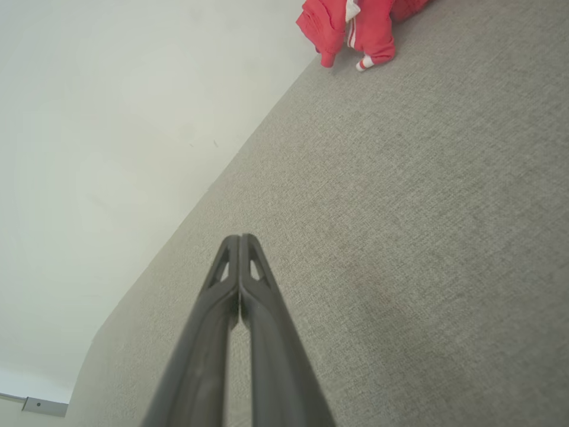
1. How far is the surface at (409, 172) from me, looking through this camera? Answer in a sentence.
The surface at (409, 172) sits about 0.203 m away.
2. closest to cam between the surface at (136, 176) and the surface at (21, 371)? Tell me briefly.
Looks like the surface at (136, 176).
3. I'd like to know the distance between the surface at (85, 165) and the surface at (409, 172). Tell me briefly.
approx 0.618 m
